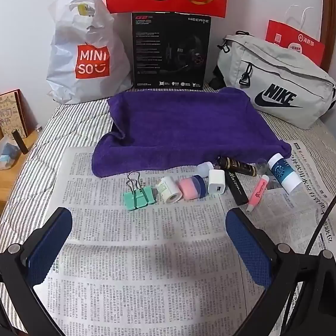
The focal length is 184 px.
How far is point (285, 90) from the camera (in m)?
0.363
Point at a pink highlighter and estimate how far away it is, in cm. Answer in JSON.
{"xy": [258, 192], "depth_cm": 25.2}
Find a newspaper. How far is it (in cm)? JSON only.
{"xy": [140, 248], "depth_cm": 20.9}
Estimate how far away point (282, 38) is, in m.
0.361
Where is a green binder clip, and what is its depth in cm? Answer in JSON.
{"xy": [138, 198], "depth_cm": 25.6}
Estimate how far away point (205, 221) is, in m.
0.235
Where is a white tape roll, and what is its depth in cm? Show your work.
Location: (169, 193)
Edges: (161, 178), (175, 202)
Span in the image = √((175 − 161)² + (202 − 178)²) = 28 px
Physical span ≈ 4.0 cm
Depth = focal length × physical span / span in the image = 184 × 4.0 / 28 = 26.3 cm
